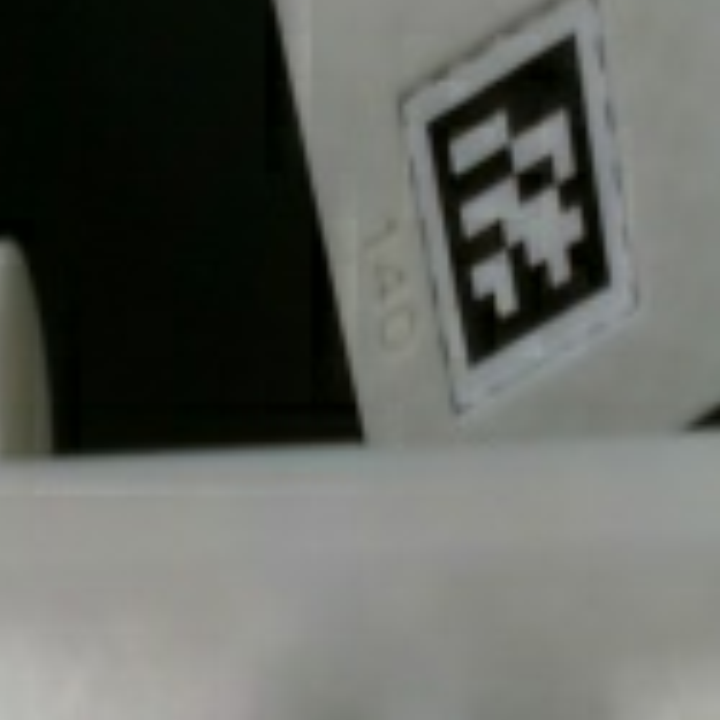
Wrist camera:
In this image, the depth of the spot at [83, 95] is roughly 12.4 cm.
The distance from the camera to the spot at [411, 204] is 11.9 cm.
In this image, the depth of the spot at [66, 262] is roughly 12.7 cm.
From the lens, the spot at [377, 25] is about 11.6 cm away.
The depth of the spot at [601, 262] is 12.2 cm.
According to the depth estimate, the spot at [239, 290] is 12.9 cm from the camera.
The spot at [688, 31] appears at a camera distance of 11.7 cm.
